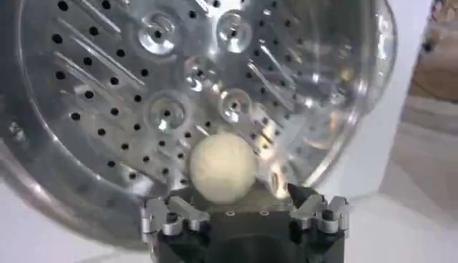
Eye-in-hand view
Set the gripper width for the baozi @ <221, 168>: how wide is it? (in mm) 68 millimetres
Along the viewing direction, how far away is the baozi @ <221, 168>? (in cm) 22.6 centimetres
